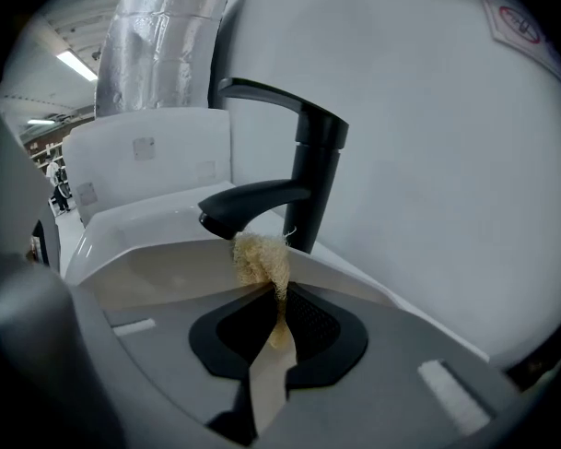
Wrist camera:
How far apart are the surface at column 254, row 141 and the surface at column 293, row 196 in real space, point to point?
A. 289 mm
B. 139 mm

A

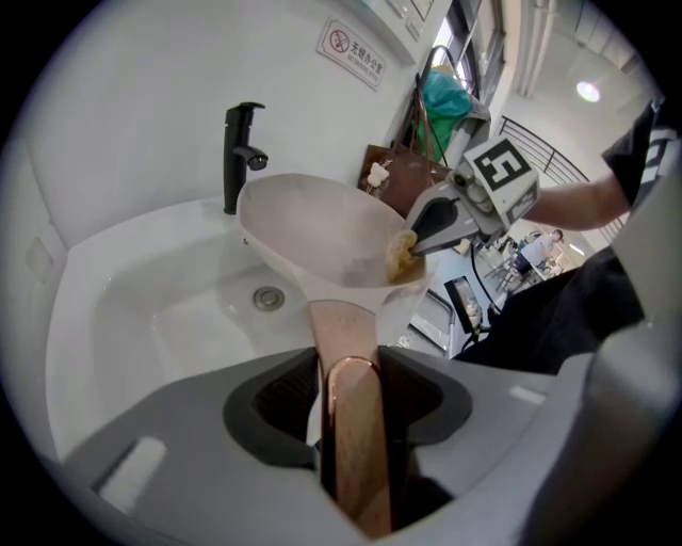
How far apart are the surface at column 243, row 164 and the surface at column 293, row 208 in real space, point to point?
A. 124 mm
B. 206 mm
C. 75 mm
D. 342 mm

A

